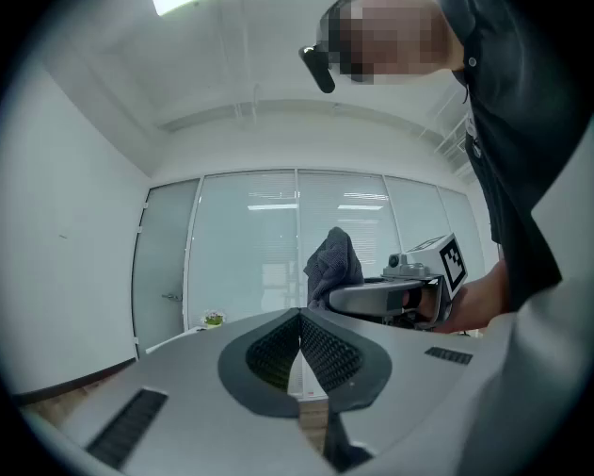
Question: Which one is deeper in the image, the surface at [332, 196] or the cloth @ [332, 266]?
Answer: The surface at [332, 196]

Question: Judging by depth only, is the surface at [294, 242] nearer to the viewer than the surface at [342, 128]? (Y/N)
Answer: Y

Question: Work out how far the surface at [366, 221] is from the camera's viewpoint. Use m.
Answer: 1.33m

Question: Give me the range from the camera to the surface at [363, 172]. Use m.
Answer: 1.48m

